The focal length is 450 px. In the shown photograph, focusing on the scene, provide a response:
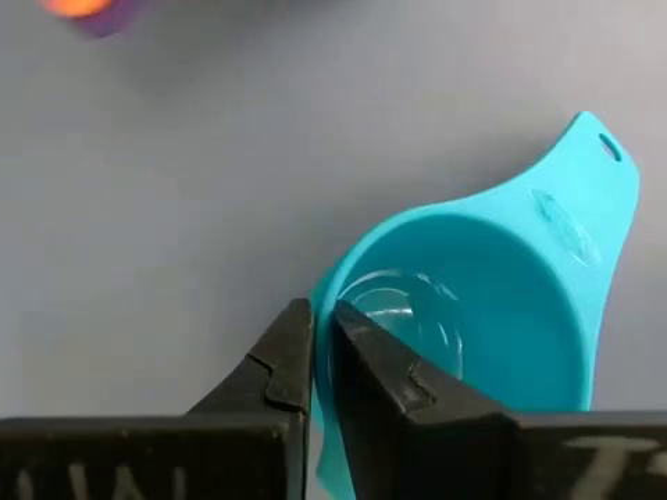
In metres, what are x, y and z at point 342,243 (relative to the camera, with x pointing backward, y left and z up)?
(-0.153, -0.003, 0.002)

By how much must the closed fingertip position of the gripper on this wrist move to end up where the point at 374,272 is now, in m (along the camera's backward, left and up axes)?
(-0.026, -0.013, 0.011)

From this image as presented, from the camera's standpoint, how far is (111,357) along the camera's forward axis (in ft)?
0.444

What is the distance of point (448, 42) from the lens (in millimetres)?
167

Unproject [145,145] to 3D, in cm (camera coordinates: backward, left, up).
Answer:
(-14.2, 6.1, 3.4)

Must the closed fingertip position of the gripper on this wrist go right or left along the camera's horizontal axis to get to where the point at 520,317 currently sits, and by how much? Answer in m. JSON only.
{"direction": "right", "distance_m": 0.052}

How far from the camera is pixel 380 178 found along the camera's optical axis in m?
0.157

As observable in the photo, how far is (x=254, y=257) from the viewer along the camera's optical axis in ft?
0.482

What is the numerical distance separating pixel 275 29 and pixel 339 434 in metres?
0.130

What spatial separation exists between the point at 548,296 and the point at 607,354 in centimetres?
6.5

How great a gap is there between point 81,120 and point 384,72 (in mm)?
103

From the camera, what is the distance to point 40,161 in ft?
0.443

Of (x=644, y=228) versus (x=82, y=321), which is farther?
(x=644, y=228)

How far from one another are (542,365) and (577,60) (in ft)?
0.390

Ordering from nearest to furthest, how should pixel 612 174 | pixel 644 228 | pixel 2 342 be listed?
pixel 2 342
pixel 612 174
pixel 644 228

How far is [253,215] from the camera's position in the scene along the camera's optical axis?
0.484 feet

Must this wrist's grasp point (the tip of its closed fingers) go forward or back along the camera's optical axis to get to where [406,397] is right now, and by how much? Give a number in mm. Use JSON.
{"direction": "back", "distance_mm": 46}

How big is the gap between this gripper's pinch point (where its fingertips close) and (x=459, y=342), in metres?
0.049

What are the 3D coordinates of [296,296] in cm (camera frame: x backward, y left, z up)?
(-14.9, 1.2, -1.5)

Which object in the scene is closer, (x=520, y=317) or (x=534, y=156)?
(x=520, y=317)

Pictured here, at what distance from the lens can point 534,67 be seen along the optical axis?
173mm

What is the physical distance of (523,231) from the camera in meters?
0.124

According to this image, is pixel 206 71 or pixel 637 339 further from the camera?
pixel 637 339

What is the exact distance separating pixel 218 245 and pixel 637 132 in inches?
6.32

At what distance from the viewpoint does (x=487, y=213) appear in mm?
120

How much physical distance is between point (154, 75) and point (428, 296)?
0.113 m

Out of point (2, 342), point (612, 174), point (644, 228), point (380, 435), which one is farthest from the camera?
point (644, 228)
